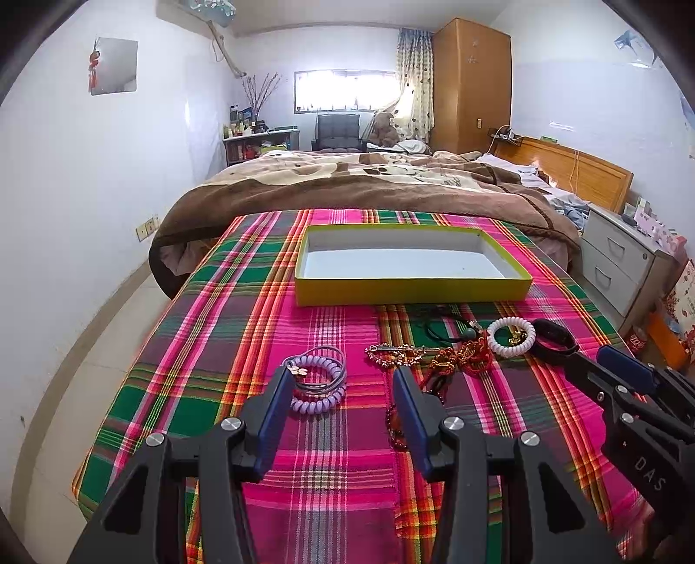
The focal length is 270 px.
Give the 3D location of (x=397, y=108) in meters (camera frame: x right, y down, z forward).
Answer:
(0.579, -2.131, 2.303)

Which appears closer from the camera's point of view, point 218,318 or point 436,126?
point 218,318

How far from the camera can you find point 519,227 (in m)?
0.78

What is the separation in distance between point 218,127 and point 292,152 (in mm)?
1150

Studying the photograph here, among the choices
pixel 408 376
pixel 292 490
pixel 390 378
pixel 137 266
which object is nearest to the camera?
pixel 408 376

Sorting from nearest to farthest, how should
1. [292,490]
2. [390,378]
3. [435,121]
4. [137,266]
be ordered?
[292,490]
[390,378]
[137,266]
[435,121]

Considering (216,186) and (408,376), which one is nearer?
(408,376)

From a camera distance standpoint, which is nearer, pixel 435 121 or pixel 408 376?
pixel 408 376

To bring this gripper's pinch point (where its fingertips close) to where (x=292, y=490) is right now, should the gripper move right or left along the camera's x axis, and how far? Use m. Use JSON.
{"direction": "left", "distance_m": 0.031}

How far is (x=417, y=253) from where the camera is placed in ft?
1.21

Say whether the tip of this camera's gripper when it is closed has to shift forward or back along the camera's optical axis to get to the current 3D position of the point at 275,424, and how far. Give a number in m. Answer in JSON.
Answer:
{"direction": "back", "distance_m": 0.046}

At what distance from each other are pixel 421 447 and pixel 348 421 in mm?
110

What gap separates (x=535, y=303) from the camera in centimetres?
28.1

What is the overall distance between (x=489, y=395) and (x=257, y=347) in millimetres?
203

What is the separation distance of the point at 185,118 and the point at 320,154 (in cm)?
119.4

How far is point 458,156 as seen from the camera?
1.48 m

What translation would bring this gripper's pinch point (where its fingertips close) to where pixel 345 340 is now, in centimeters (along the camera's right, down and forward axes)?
(0.1, -0.1, 10.7)

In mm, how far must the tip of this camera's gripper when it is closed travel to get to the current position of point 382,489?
82

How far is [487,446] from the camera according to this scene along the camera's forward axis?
67 mm

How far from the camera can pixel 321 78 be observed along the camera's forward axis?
7.159 ft

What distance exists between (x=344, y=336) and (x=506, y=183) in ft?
4.87

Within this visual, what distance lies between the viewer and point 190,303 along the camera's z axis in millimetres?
273

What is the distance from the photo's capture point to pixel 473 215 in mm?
798

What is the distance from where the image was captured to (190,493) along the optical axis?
117mm

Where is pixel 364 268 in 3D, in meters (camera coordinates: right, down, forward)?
(0.025, -0.044, 0.333)

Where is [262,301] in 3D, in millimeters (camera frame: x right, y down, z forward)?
(-90, -3, 282)

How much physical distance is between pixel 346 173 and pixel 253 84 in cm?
241.5
